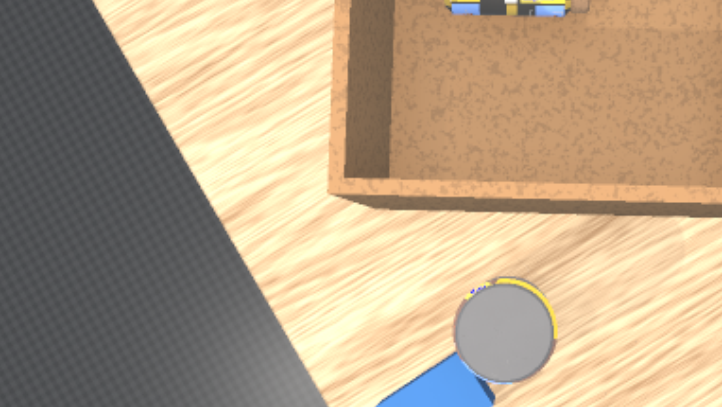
Q1. How far is the block at pixel (433,406) from me, looking through this camera?
(A) 32.8 in
(B) 51.3 in
A1. A

Q2. Is the surface at (446,288) in excess of 10 in from the lens?
(A) Yes
(B) No
A2. A

Q3. please estimate depth for the surface at (636,10)
(A) 52.6 in
(B) 34.5 in
A3. B

Q4. how far between the surface at (280,182) and the block at pixel (433,406)
(A) 3.4 in
(B) 2.1 in
(C) 5.5 in
(D) 8.8 in
A4. D

